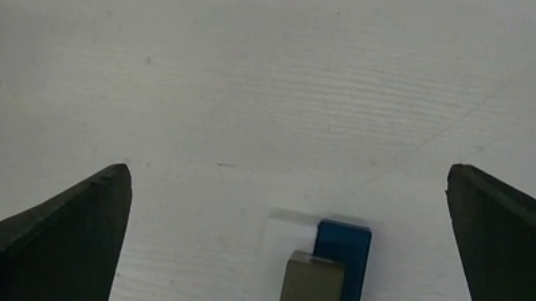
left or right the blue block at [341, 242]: Right.
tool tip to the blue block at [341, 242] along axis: 4.7 centimetres.
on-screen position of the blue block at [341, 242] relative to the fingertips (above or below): Below.
